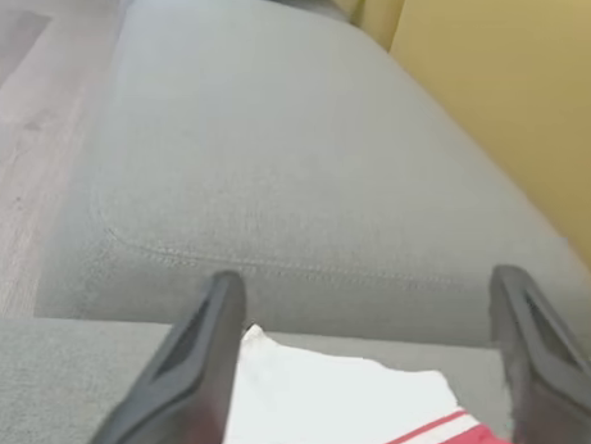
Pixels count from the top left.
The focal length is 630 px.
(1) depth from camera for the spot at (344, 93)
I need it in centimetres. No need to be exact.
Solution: 94
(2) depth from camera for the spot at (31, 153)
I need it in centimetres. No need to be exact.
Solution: 130
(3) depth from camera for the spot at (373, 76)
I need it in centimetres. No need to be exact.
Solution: 110
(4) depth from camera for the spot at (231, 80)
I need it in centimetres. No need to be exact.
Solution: 84
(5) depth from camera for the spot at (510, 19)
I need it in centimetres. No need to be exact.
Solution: 102
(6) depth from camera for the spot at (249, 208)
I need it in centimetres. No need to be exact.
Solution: 57
